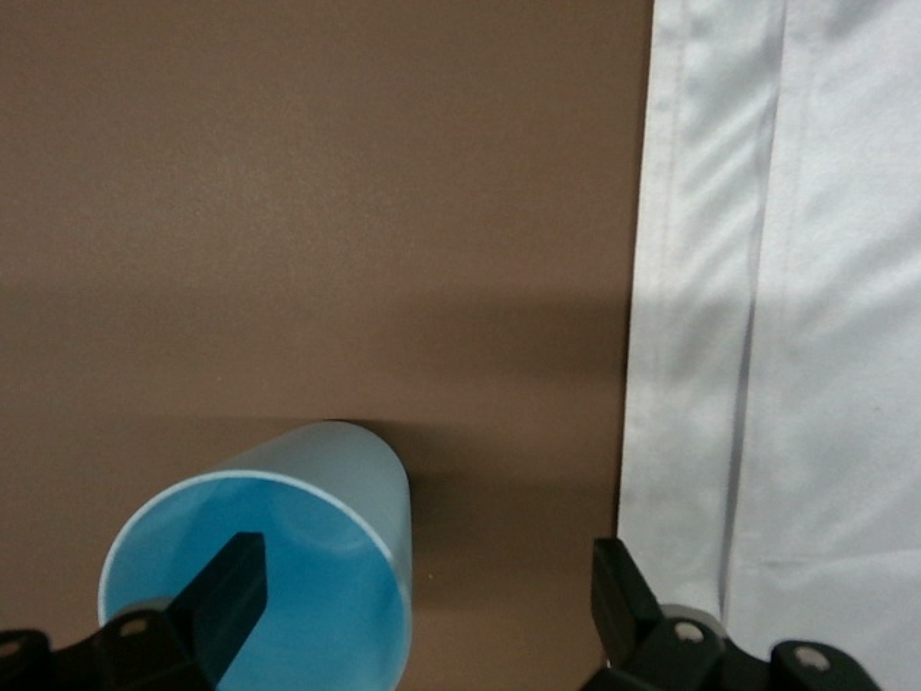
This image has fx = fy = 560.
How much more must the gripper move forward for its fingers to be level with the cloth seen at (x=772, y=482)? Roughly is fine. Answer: Along where the gripper points, the separation between its tips and the cloth is 2 inches.
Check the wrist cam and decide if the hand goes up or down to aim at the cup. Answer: To point straight at the cup, the robot's hand shifts in its camera picture up.
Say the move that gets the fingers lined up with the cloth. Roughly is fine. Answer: In the wrist camera view, aligning the jaws with the cloth takes a move of 5 inches to the right and 0 inches up.
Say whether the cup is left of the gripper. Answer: yes
